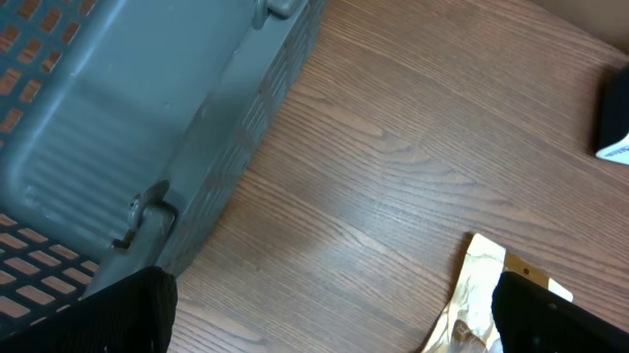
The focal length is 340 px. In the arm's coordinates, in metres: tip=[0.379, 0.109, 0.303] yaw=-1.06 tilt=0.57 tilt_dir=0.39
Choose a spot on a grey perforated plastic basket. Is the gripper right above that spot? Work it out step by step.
Grey perforated plastic basket: at (150, 65)
Spot straight below the gripper: (309, 223)
Offset right in the image ≈ -0.191 m
Offset up in the image ≈ 0.183 m
Image right, in the arm's axes = (cos(yaw), sin(yaw)) = (cos(-1.06), sin(-1.06)) = (0.489, -0.872)
Image up, in the arm's axes = (-sin(yaw), cos(yaw)) = (0.872, 0.489)
Move = offset right × image right + offset up × image up = -0.191 × (0.489, -0.872) + 0.183 × (0.872, 0.489) = (0.066, 0.256) m
New position = tip + move = (0.379, 0.109) + (0.066, 0.256) = (0.445, 0.365) m
Length of the move = √(0.066² + 0.256²) = 0.264 m
Lined up (within 0.02 m)? 0.264 ≥ 0.02, so no
